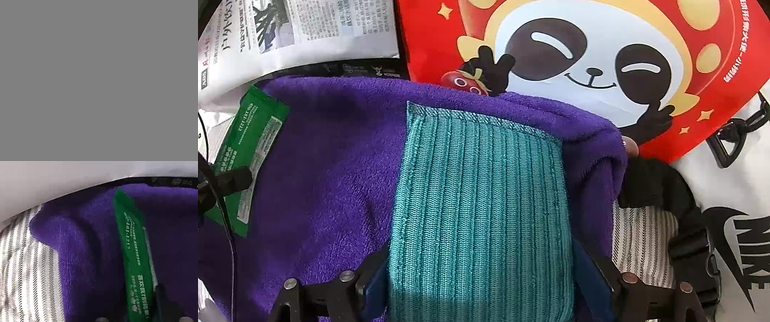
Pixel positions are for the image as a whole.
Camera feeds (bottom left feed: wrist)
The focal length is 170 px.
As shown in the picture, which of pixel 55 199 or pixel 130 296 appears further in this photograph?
pixel 55 199

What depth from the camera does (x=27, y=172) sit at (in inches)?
3.25

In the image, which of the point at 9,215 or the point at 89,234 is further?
the point at 89,234

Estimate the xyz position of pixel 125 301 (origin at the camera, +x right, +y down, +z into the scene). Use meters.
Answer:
(0.014, 0.036, 0.095)

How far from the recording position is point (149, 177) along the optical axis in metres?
0.14

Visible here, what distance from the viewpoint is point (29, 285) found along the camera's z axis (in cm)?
14.1

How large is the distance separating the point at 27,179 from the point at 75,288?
72 mm

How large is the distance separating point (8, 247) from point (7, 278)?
3.2cm

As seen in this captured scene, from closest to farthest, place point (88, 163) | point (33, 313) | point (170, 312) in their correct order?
point (170, 312)
point (88, 163)
point (33, 313)

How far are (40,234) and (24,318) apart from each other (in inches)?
2.90

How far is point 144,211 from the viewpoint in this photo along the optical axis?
14.8cm

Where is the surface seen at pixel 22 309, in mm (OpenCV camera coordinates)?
(-71, 58, 131)

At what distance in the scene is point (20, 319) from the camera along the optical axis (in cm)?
12.7

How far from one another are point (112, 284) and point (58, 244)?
5.0 centimetres

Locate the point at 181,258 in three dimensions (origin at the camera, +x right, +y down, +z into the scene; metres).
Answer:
(0.075, 0.015, 0.141)

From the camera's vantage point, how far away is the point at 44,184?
3.69 inches

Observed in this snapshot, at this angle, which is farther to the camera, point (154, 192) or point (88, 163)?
point (154, 192)

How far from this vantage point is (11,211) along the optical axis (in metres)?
0.09

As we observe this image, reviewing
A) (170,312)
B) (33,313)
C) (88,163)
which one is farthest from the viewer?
(33,313)

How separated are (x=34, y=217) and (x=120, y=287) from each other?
0.306 feet

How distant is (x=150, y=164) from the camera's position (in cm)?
12.4

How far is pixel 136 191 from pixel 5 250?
0.459ft

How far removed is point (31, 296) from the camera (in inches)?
5.36
